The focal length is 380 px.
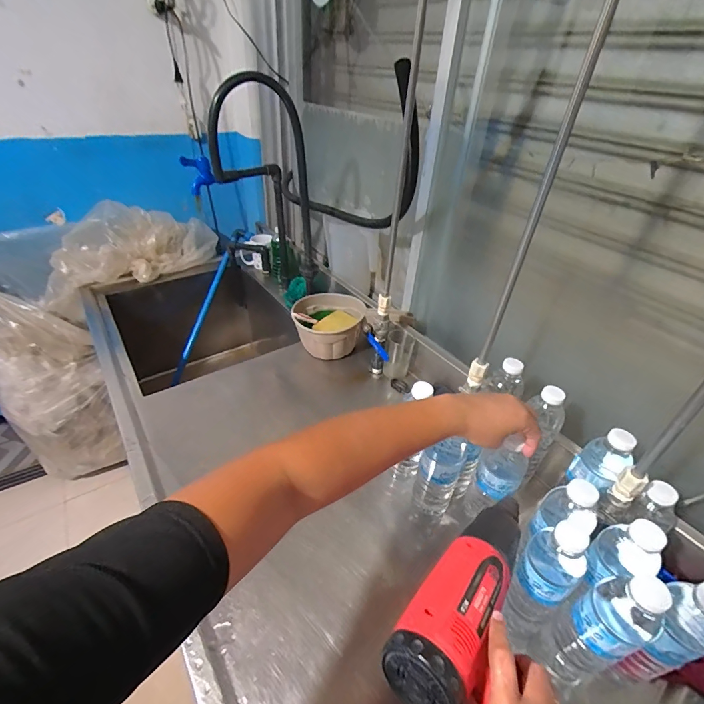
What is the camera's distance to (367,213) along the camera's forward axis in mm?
1015

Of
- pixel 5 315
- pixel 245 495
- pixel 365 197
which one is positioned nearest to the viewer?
pixel 245 495

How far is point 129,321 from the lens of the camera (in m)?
1.183

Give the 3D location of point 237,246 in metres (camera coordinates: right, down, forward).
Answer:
(-0.379, -0.349, 1.238)

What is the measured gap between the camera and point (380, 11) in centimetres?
100.2

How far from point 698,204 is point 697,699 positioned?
2.278 ft

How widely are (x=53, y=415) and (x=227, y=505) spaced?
130.5cm

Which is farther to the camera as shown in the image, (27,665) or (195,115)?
(195,115)

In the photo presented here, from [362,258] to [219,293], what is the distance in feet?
1.779

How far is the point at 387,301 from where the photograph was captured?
759mm

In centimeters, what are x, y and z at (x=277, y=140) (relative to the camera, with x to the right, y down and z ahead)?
(-24.4, -68.9, 122.2)

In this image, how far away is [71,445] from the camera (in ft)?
4.284

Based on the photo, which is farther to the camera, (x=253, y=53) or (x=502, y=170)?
(x=253, y=53)

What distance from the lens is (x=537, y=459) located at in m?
0.621

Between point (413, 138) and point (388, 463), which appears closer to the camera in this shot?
point (388, 463)

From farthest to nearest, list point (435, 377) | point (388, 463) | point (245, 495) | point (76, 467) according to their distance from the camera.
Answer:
point (76, 467), point (435, 377), point (388, 463), point (245, 495)

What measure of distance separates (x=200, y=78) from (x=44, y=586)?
130.0 cm

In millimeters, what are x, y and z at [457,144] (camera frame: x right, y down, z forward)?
(200, -396, 715)

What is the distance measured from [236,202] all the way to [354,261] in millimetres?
575

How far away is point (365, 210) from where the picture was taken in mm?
1015

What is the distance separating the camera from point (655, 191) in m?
0.642

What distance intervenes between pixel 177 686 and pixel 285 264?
4.518ft

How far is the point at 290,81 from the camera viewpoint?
1107 millimetres
